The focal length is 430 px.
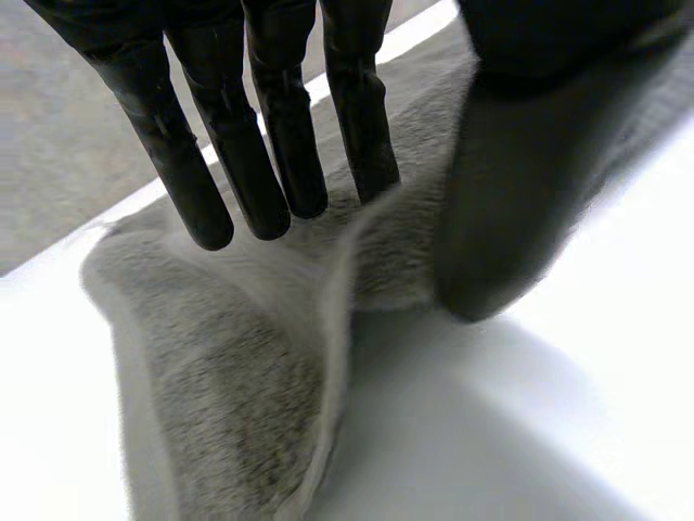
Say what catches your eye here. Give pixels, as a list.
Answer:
- towel [217, 369]

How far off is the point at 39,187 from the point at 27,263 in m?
0.097

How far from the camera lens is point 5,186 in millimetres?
513

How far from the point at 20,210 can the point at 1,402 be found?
33.6cm

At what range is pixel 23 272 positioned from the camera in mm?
505

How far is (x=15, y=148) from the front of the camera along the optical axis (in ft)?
1.663

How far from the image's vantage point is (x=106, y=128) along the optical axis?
0.546m

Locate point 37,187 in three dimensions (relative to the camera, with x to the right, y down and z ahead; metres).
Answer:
(-0.390, -0.096, 0.529)

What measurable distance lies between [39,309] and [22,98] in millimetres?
276

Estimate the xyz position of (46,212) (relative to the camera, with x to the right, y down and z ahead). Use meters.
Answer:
(-0.387, -0.067, 0.541)

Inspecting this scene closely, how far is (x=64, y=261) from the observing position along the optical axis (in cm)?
47.9

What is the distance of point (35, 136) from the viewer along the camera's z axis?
512 millimetres

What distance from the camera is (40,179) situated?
20.79 inches

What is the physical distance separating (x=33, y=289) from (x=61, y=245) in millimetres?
99

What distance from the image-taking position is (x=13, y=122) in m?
0.499
